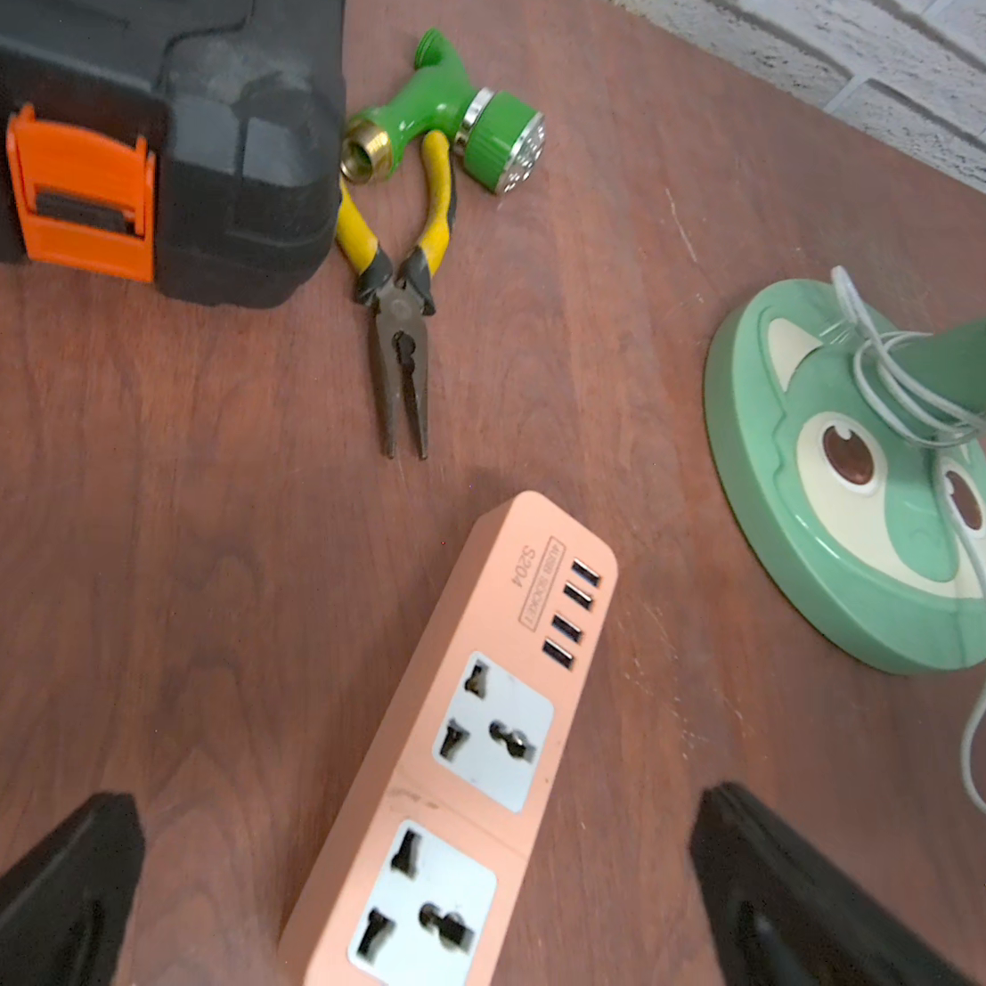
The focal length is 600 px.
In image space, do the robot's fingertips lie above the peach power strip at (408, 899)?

yes

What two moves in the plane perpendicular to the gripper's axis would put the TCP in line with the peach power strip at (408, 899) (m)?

0.004 to the left; 0.081 down

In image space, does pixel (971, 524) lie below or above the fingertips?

above

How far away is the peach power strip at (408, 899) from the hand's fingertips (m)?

0.087

